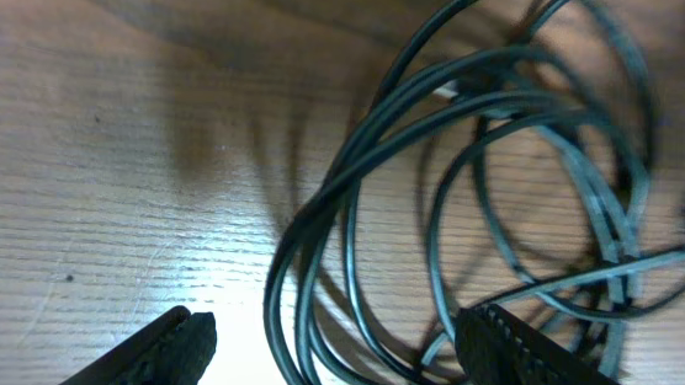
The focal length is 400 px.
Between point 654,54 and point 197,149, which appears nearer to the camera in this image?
point 197,149

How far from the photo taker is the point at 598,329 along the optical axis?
179 millimetres

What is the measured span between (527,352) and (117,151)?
4.84 inches

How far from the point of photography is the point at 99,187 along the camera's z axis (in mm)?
125

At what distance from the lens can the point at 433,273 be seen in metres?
0.155

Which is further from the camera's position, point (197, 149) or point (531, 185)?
point (531, 185)

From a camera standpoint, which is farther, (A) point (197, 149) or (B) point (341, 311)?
(B) point (341, 311)

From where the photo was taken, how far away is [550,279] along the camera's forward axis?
169 mm

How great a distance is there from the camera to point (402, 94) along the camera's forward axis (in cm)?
13.0

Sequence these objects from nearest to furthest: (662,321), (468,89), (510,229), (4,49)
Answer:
(4,49) → (468,89) → (510,229) → (662,321)

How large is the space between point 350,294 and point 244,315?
0.129 ft

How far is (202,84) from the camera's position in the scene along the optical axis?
12.5 cm

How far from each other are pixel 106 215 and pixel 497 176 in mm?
140

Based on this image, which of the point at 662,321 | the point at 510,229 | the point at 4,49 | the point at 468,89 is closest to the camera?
the point at 4,49

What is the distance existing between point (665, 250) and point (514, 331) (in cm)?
15.5

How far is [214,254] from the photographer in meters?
0.138

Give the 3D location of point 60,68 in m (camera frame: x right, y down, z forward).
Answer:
(-0.083, -0.037, 0.115)

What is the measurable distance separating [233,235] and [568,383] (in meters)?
0.106

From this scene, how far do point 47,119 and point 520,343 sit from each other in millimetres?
138

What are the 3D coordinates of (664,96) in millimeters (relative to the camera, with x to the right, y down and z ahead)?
(134, -40, 167)

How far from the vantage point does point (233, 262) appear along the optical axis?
0.458 ft

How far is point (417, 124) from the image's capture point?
13.5 centimetres

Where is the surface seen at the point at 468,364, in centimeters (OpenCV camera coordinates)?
(3.0, 4.1, 9.4)
